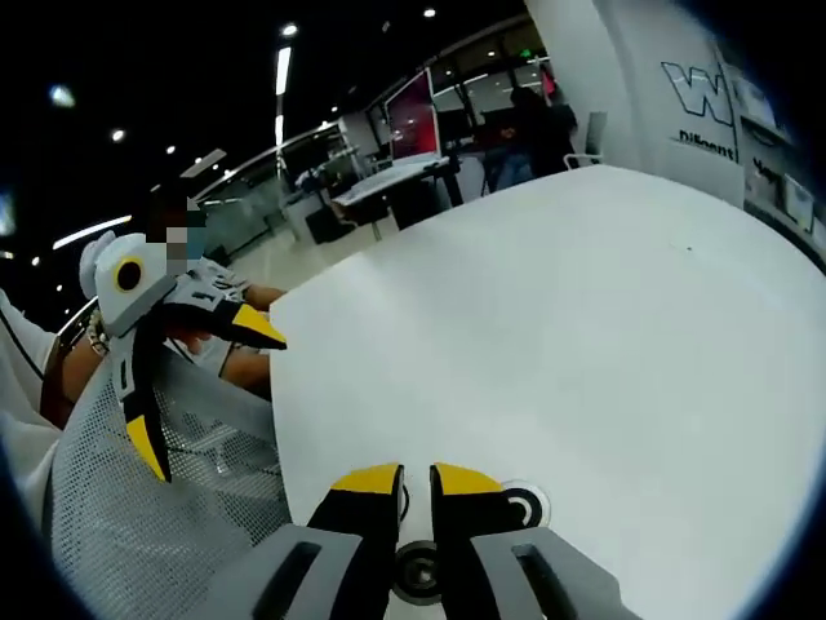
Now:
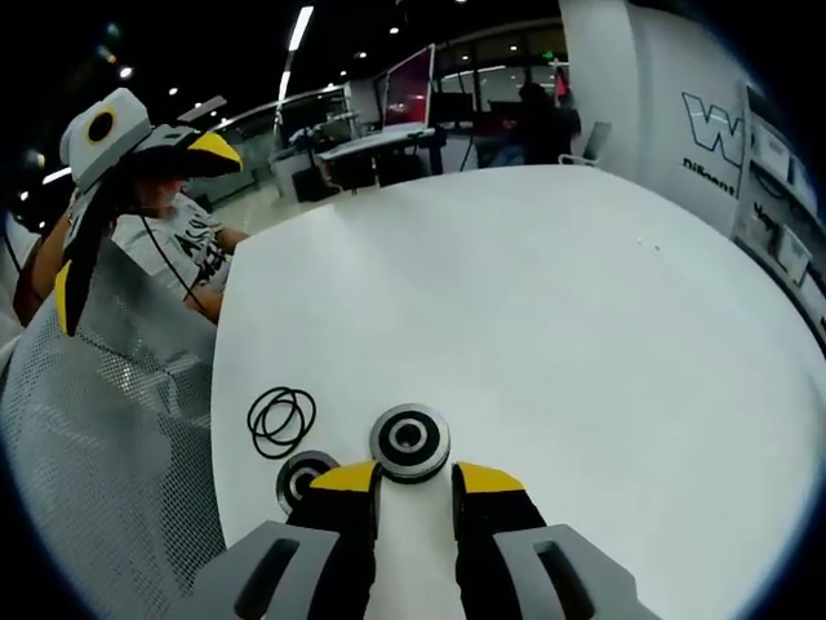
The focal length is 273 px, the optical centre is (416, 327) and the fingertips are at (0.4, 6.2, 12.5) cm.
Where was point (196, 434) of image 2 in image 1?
[272, 516]
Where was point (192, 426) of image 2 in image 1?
[263, 503]
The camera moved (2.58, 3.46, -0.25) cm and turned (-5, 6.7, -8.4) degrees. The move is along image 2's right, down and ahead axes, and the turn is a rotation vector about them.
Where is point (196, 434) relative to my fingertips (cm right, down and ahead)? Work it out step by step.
Same point in image 1: (272, 516)
Lens distortion: too large to triangulate
Depth by eye ≈ 16.3 cm
Right of the camera ≈ -18.7 cm
Down from the camera ≈ 9.1 cm
Offset = (right, down, depth) - fingertips = (-18.7, 9.1, 16.3) - (0.4, 6.2, 12.5) = (-19.1, 2.9, 3.8) cm
Between the fingers? no
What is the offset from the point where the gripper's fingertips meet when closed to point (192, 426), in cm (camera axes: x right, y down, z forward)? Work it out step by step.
Same point in image 1: (263, 503)
Lens distortion: too large to triangulate
Depth by eye ≈ 16.7 cm
Right of the camera ≈ -19.5 cm
Down from the camera ≈ 8.7 cm
Offset = (right, down, depth) - fingertips = (-19.5, 8.7, 16.7) - (0.4, 6.2, 12.5) = (-19.9, 2.5, 4.2) cm
Between the fingers? no
